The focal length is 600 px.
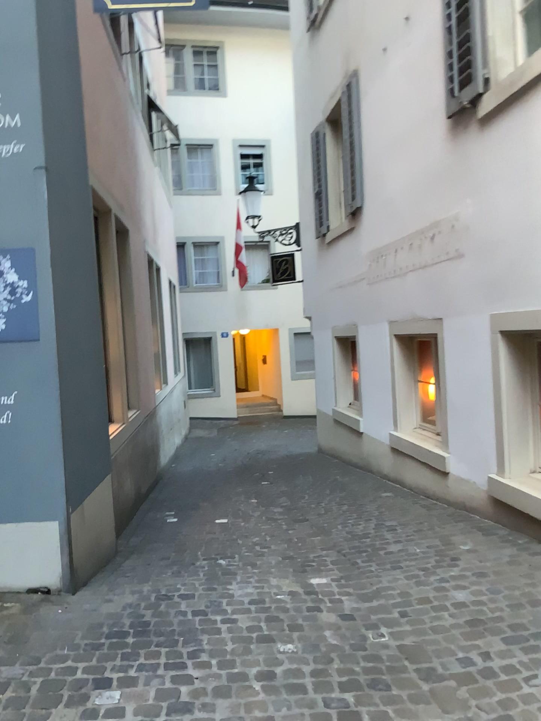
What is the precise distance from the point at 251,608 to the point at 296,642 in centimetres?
42

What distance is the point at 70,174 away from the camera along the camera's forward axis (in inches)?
146

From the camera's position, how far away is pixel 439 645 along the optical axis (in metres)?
2.61

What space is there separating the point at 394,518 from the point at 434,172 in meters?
2.85

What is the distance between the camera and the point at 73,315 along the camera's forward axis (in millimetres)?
3580

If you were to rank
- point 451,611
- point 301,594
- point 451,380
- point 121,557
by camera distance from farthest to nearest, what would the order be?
point 451,380 > point 121,557 > point 301,594 > point 451,611

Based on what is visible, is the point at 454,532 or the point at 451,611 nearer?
the point at 451,611

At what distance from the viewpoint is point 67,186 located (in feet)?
12.0

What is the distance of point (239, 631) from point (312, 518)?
2.24 m

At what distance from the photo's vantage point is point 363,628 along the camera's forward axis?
2.80m

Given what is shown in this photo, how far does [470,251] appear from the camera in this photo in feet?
14.7

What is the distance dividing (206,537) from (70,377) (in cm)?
171

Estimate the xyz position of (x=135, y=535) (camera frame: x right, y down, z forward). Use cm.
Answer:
(-102, 139, 456)

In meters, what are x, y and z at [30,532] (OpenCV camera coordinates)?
(-1.29, 0.97, 3.23)

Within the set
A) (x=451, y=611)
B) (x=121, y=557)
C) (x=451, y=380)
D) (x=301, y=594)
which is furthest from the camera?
(x=451, y=380)

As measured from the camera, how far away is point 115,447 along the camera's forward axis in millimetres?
4691

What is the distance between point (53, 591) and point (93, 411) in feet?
3.68

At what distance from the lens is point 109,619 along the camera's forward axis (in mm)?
2885

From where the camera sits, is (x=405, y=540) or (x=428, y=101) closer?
(x=405, y=540)

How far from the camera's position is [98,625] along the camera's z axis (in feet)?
9.25

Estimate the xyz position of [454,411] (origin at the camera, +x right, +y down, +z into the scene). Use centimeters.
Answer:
(152, 48, 492)

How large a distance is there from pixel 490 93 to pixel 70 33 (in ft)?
9.10

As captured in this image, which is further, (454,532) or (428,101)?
(428,101)
